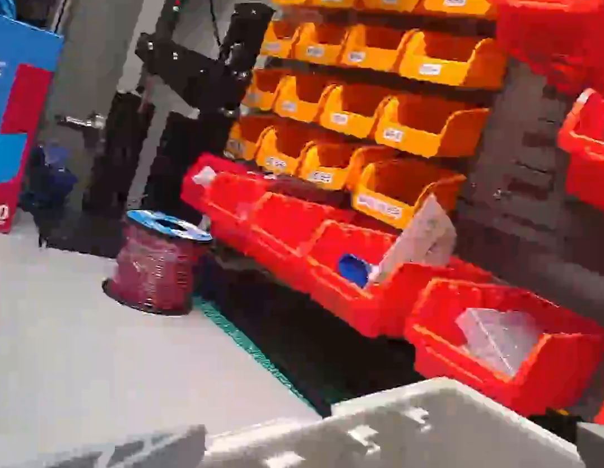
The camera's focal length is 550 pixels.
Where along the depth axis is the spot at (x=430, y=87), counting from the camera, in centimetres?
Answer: 62.0 centimetres
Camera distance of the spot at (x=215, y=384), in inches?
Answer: 18.2 inches
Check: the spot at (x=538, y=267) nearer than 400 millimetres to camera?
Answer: no
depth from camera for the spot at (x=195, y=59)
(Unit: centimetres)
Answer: 73.7 centimetres
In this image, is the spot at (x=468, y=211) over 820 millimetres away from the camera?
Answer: no
